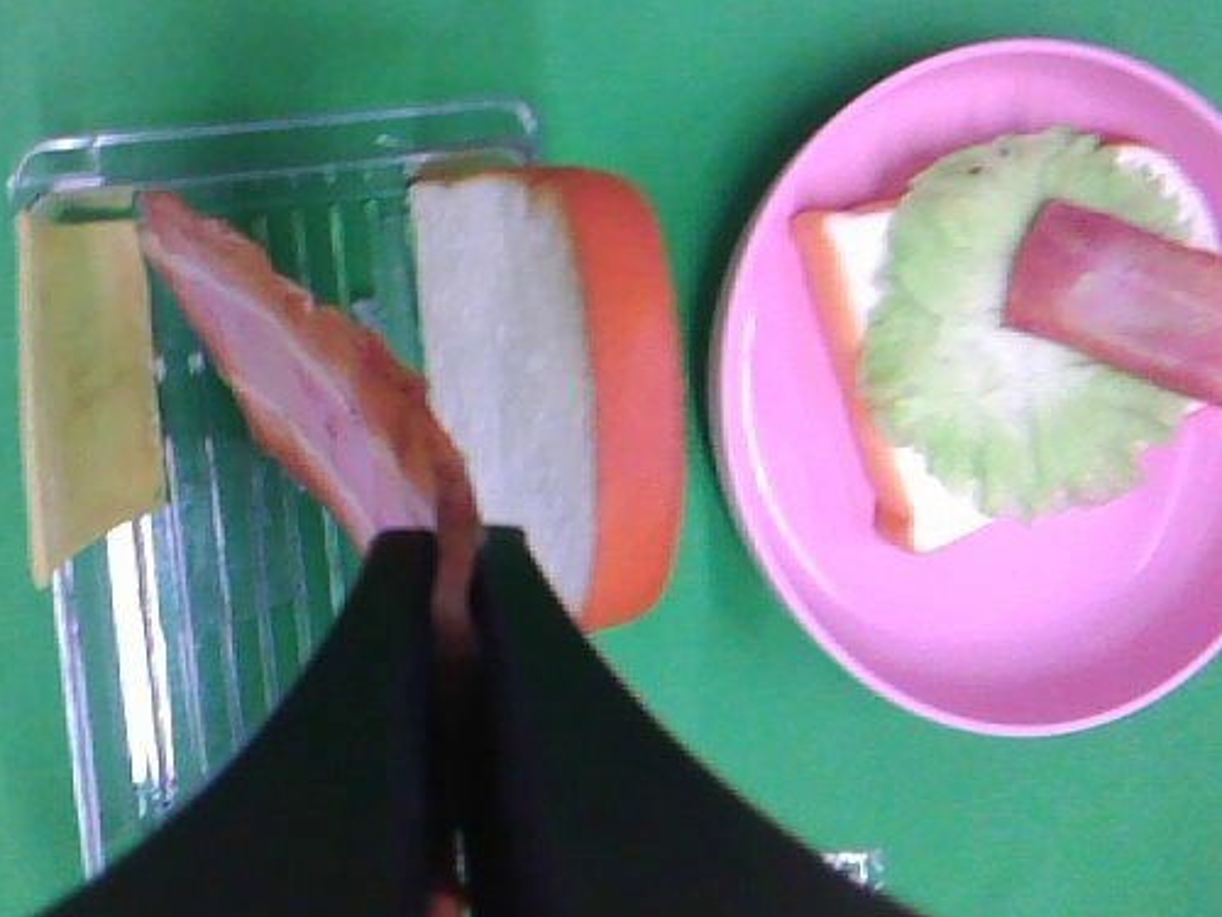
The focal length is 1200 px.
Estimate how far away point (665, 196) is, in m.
0.38
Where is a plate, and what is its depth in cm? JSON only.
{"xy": [1057, 624], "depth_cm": 39.5}
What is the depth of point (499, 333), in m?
0.27
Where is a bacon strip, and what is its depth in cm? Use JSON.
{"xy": [1125, 294], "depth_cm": 37.4}
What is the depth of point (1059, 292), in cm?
37.0
